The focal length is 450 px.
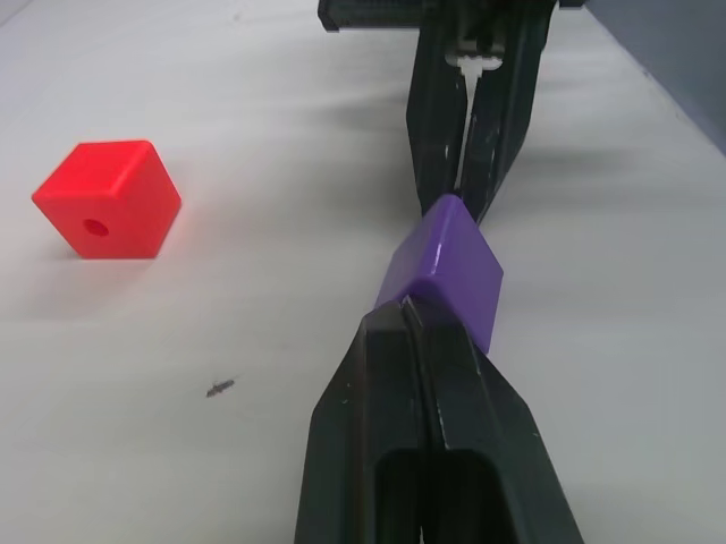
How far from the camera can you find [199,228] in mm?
159

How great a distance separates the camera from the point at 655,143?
16.1 centimetres

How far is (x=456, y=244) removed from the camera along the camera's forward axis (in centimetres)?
10.3

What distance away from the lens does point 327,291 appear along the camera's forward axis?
0.132 m

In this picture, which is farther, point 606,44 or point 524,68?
point 606,44

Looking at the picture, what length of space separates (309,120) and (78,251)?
0.103 metres

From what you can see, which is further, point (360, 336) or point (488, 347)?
point (488, 347)

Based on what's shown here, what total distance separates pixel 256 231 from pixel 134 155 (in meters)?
0.044

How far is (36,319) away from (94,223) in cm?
3.5

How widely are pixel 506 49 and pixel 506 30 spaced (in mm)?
10

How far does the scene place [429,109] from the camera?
133 mm

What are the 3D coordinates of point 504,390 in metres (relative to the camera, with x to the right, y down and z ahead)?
(0.021, 0.018, 0.067)

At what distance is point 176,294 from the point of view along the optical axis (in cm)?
14.0

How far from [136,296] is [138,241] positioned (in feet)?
0.059

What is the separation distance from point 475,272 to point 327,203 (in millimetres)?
67

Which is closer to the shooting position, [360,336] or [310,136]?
[360,336]

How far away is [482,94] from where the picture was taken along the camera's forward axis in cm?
12.9

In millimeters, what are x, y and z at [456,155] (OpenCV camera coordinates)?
(27, -33, 130)

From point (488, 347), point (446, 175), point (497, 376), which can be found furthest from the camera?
point (446, 175)

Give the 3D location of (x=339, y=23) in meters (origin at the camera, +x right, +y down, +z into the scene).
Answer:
(-0.008, -0.087, 0.159)

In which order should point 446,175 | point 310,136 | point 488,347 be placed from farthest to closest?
point 310,136 > point 446,175 > point 488,347

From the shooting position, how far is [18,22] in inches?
13.06

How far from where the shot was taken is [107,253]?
0.151 meters
